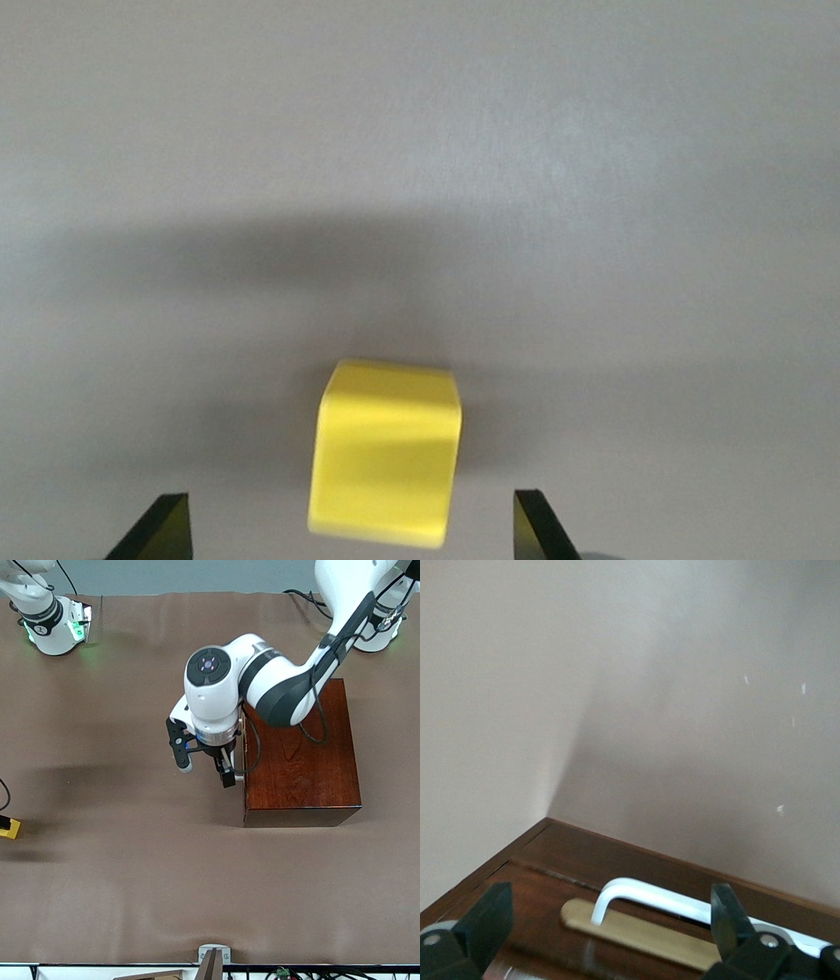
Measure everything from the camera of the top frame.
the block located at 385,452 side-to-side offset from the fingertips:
Right 1 cm
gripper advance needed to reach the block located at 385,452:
3 cm
